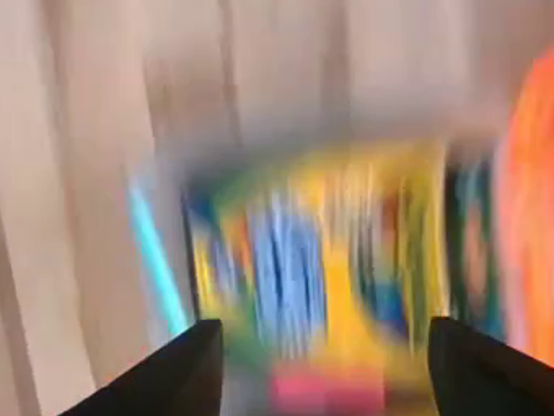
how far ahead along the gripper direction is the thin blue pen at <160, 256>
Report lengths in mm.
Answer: 125 millimetres
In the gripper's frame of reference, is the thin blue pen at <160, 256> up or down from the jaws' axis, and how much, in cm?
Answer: 3.1 centimetres down
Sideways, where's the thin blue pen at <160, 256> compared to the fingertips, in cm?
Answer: 6.5 centimetres left
